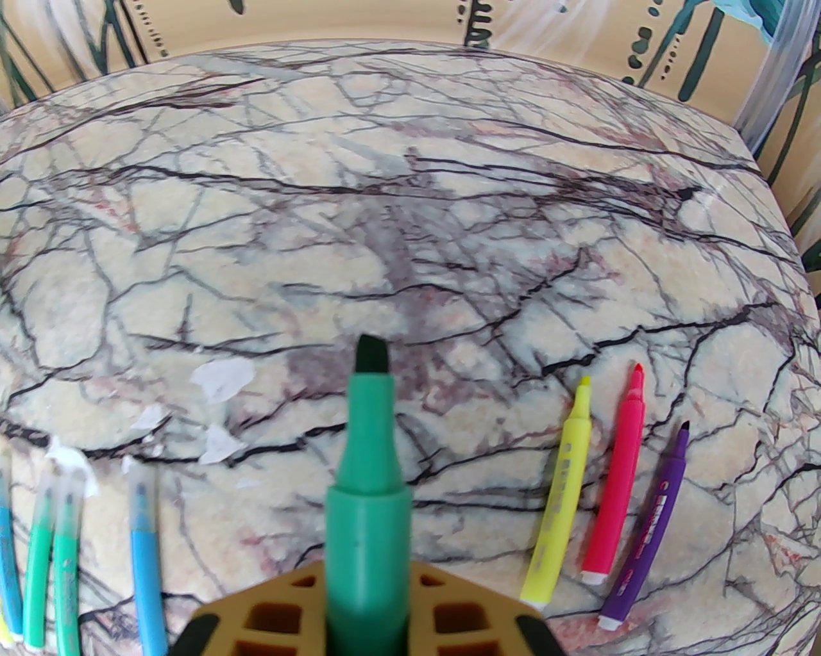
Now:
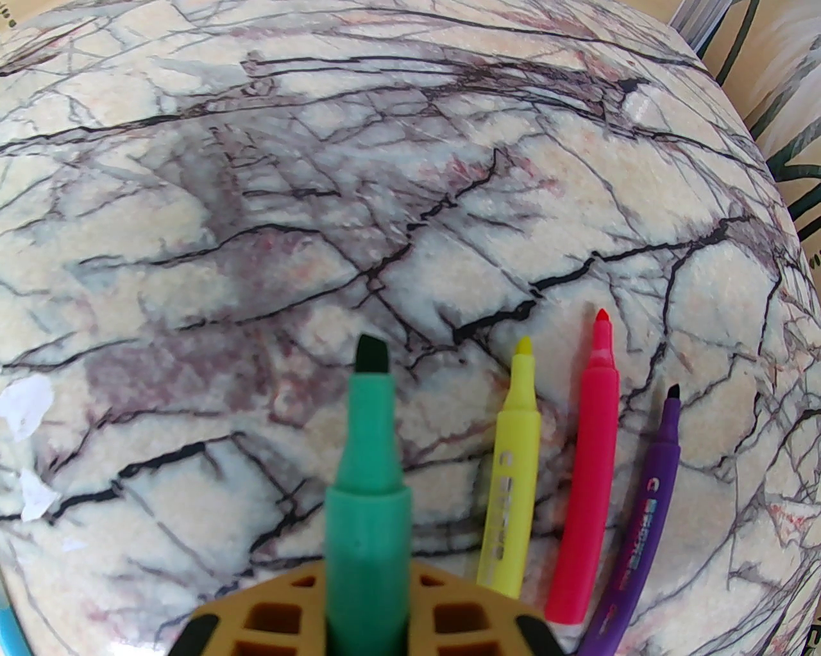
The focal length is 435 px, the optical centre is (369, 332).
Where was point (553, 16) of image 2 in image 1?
[633, 130]
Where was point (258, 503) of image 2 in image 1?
[407, 461]
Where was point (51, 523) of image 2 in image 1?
[231, 466]
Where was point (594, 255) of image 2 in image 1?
[639, 327]
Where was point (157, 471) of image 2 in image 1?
[337, 433]
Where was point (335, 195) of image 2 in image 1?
[474, 270]
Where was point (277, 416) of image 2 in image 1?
[427, 406]
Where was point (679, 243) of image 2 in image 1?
[705, 323]
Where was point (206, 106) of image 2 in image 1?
[381, 188]
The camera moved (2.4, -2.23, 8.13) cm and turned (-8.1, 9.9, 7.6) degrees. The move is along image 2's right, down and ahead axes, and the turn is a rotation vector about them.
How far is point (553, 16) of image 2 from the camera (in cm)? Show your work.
Same point in image 1: (633, 130)
Lens distortion: too large to triangulate
Depth by eye ~ 22.9 cm
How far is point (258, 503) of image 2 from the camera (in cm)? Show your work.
Same point in image 1: (407, 461)
Lens distortion: too large to triangulate
Depth by eye ~ 12.6 cm
